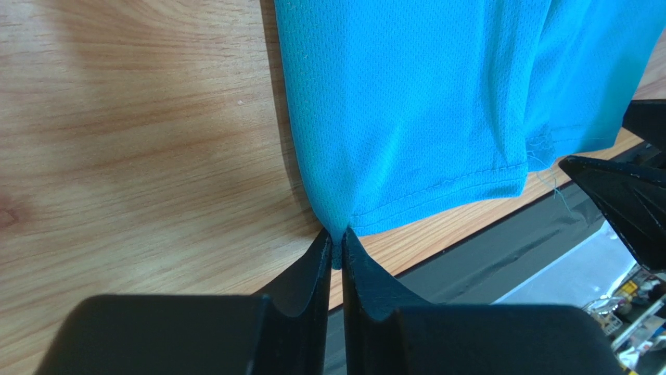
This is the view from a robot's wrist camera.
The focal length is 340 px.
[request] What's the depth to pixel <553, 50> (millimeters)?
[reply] 160 millimeters
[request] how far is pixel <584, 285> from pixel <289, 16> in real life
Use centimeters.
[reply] 65.3 centimeters
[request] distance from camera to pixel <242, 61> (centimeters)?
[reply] 9.4 centimeters
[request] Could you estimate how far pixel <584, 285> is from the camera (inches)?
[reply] 21.7 inches
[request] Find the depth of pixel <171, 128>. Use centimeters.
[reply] 9.4 centimeters
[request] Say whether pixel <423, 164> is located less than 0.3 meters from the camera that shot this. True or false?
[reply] True
